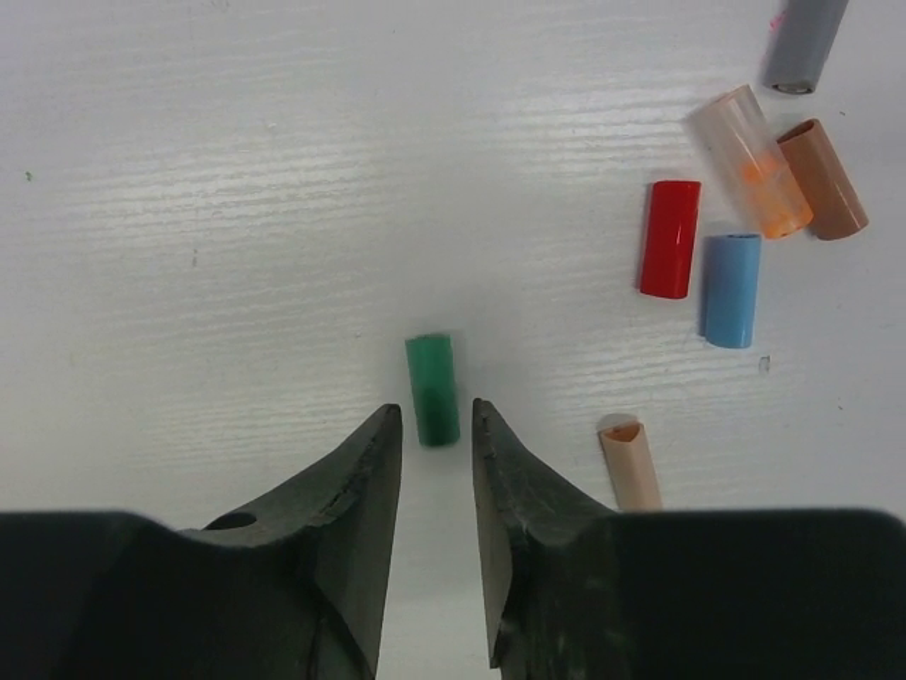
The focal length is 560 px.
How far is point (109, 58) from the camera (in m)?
0.14
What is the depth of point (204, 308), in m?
0.16
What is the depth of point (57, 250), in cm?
15.5
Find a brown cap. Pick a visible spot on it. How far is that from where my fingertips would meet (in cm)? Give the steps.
Where the fingertips would meet: pixel (435, 416), depth ≈ 14.9 cm
Brown cap: pixel (807, 148), depth ≈ 13.9 cm
Forward = object depth − fingertip depth = 13.9 − 14.9 = -1.0 cm
Right of the fingertips ≈ 9.3 cm
Down from the fingertips ≈ -6.8 cm
Straight-line distance = √(forward² + right² + down²) = √((-1.0)² + 9.3² + (-6.8)²) = 11.6 cm
